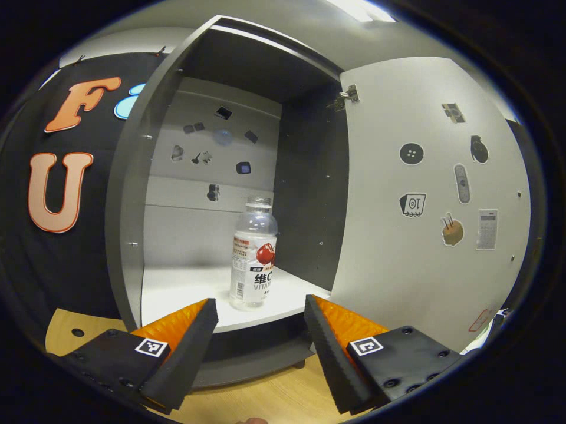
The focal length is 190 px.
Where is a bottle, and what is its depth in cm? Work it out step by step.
Location: (253, 251)
Edges: (233, 252), (275, 255)
Size in pixels = √((275 - 233)² + (255 - 252)²) = 42 px
Actual size ≈ 5.6 cm
Depth = focal length · actual size / size in pixels = 190 · 5.6 / 42 = 25.3 cm
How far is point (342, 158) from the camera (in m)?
0.333
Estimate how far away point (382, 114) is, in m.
0.238
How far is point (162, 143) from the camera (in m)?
0.379
